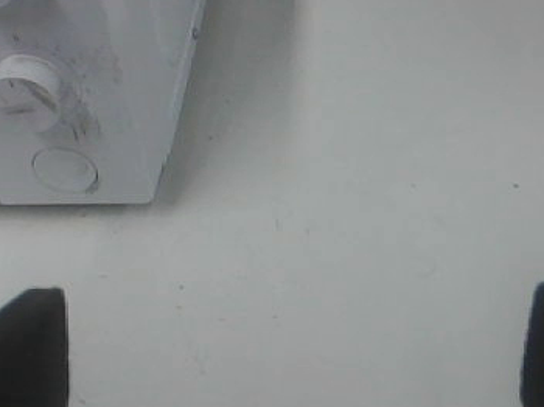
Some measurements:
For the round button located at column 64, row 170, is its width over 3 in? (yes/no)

No.

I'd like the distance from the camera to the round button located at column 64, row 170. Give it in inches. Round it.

Approx. 17 in.

